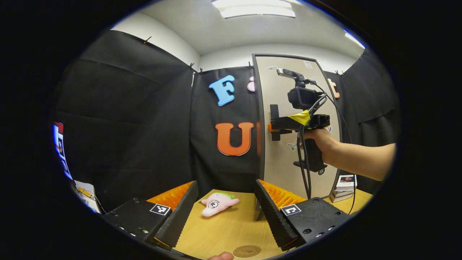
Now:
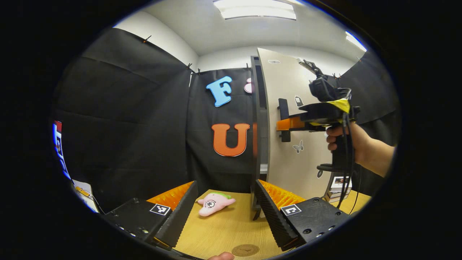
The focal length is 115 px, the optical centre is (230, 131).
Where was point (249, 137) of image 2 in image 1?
[253, 136]
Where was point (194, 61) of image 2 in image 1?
[195, 61]
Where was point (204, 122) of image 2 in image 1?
[208, 122]
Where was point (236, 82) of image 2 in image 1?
[238, 81]
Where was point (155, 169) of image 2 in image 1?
[159, 169]
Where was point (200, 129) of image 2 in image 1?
[203, 128]
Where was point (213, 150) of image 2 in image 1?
[217, 149]
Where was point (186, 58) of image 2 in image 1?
[187, 58]
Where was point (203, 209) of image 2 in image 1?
[206, 209]
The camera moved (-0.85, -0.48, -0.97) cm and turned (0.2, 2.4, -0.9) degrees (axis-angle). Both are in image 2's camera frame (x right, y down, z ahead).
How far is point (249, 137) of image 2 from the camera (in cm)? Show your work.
Same point in image 1: (253, 136)
Lens distortion: small
Corrected for the turn = (253, 136) rotated by (-0.2, -2.4, 0.9) degrees = (248, 137)
Parallax in x = 248 − 249 = -1 px, too small to triangulate
Estimated depth ≈ 84.5 cm
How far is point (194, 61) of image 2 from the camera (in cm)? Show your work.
Same point in image 1: (195, 61)
Lens distortion: too large to triangulate
Estimated depth ≈ 146.4 cm
